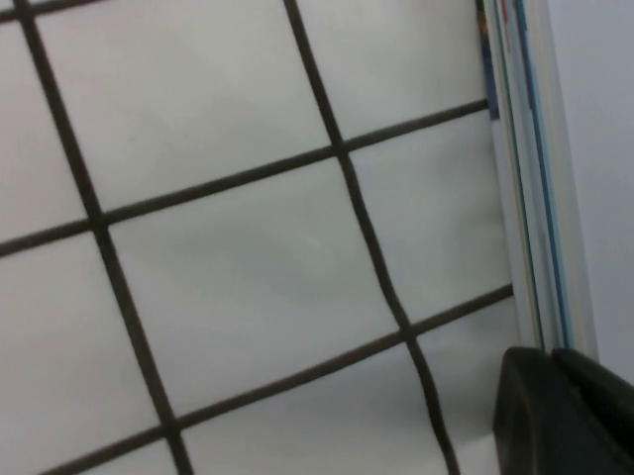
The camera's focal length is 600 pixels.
Operator: I want to know how far the black grid at pixel 340,148 is from pixel 141,428. Round it.
Robot: A straight line from the black grid at pixel 340,148 to pixel 141,428 would be 3 inches long.
Operator: What's the depth of pixel 202,405 in this frame? Round it.
Robot: The camera is separated from pixel 202,405 by 6 inches.
Operator: what is distance between pixel 459,317 and pixel 202,405
Round it.
Robot: The distance of pixel 459,317 from pixel 202,405 is about 3 inches.
